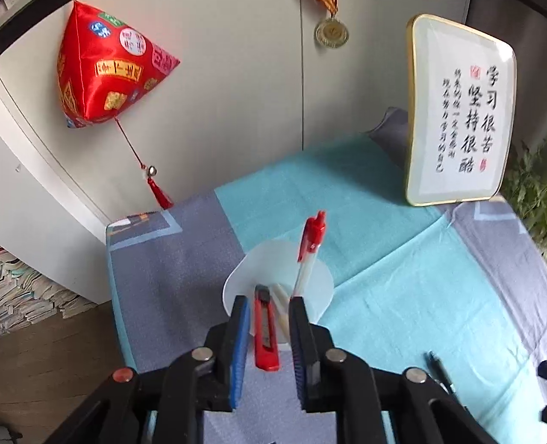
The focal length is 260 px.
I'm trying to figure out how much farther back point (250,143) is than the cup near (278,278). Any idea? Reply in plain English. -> Point (250,143) is more remote from the camera than the cup near (278,278) by 15.7 inches.
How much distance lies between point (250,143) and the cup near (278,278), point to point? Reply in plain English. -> Straight-line distance, point (250,143) to the cup near (278,278): 18.0 inches.
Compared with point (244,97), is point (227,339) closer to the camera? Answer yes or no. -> yes
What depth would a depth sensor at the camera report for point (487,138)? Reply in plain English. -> The range from the camera to point (487,138) is 10.0 inches.
